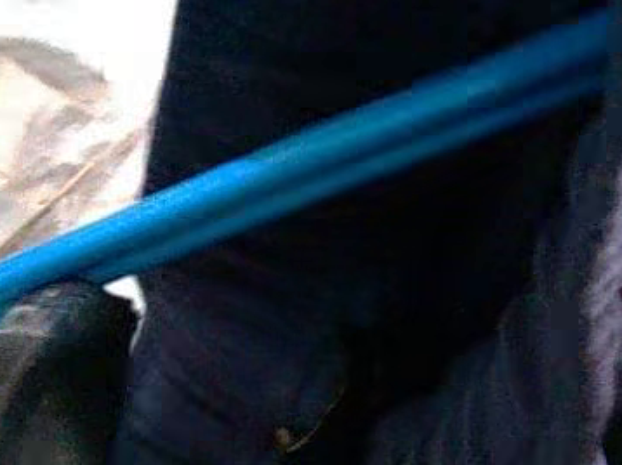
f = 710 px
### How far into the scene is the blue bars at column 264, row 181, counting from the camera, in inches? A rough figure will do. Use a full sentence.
The z-distance from the camera to the blue bars at column 264, row 181 is 4 in.

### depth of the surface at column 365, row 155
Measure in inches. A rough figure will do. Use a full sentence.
The estimated depth of the surface at column 365, row 155 from the camera is 3 in.

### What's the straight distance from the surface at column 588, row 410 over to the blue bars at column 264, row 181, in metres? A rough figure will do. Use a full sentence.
The 3D distance between the surface at column 588, row 410 and the blue bars at column 264, row 181 comes to 0.05 m.

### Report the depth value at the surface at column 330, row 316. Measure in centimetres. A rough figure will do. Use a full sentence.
From the lens, the surface at column 330, row 316 is about 12 cm away.

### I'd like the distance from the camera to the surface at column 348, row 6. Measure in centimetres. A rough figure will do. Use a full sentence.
The surface at column 348, row 6 sits 9 cm from the camera.

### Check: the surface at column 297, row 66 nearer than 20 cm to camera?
yes

